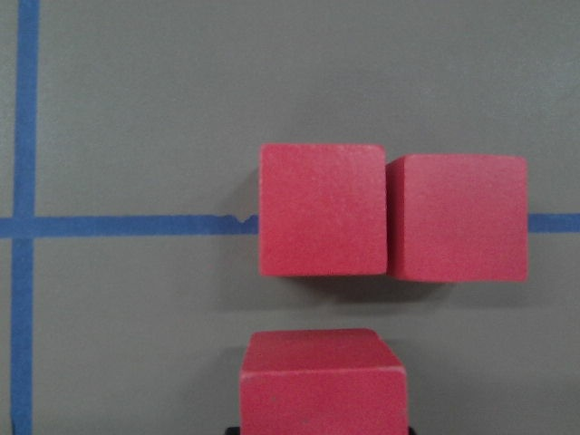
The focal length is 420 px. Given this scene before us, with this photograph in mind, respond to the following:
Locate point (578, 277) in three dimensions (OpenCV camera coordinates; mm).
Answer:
(148, 30, 215)

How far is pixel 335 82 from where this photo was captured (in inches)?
8.49

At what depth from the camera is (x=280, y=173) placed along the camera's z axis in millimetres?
159

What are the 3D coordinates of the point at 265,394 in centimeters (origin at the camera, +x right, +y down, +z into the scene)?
(-0.8, 5.7, 13.6)

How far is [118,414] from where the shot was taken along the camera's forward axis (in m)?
0.199

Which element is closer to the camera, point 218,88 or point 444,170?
point 444,170

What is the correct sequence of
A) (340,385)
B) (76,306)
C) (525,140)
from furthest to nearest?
(525,140) > (76,306) > (340,385)

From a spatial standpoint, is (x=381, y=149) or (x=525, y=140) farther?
(x=525, y=140)

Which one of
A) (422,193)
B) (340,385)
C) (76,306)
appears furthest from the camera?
(76,306)

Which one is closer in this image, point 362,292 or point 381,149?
point 381,149

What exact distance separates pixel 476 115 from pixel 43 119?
217mm

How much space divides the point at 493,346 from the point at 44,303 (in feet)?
0.717

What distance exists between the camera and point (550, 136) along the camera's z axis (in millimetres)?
221

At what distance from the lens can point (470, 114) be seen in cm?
21.9

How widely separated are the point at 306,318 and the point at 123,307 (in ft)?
0.290

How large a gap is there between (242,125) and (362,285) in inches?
3.93

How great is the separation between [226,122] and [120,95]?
53 mm

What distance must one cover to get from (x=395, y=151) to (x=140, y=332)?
154 mm

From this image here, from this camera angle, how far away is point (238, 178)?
0.686 ft

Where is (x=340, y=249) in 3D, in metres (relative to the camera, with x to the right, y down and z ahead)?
(0.019, 0.011, 0.159)

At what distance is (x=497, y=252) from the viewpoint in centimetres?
16.2

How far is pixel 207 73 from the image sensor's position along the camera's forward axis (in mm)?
211

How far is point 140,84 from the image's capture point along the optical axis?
0.208 m
